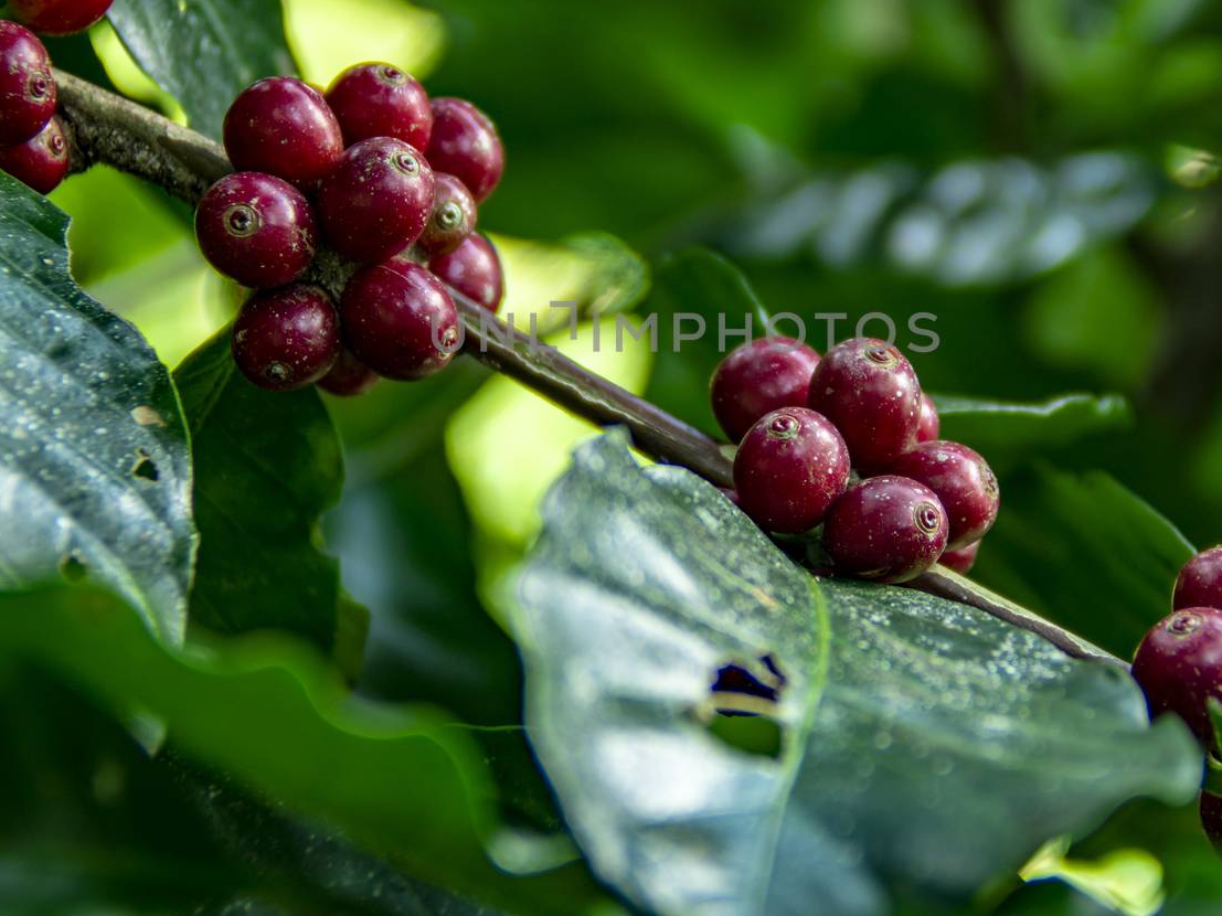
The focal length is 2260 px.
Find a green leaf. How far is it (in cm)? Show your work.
Location: (262, 500)
Edges: (226, 330), (283, 630)
Size in the image = √((283 − 226)² + (630 − 330)²) = 305 px
Actual size ≈ 3.7 cm
Depth = focal length × actual size / size in the image = 2260 × 3.7 / 305 = 27.4 cm
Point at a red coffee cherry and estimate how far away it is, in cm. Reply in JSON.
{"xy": [1201, 668], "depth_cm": 22.8}
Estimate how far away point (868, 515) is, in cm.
23.6
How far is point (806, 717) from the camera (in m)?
0.201
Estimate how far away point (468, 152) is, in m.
0.276
